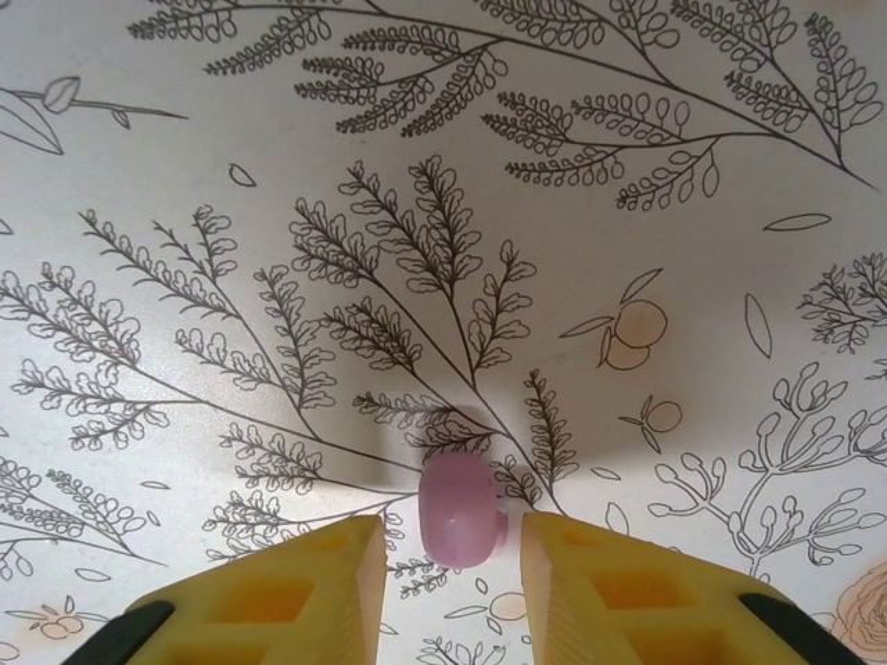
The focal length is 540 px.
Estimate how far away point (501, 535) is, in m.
0.109
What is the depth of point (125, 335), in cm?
8.8
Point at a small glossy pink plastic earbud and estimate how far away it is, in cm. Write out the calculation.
Location: (463, 525)
Endpoints: (462, 453), (462, 568)
Span in pixels = 568 - 453 = 115 px
True span ~ 2.1 cm
Distance from the camera = focal length * true span / span in pixels = 540 * 2.1 / 115 = 9.9 cm
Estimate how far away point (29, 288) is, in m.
0.084
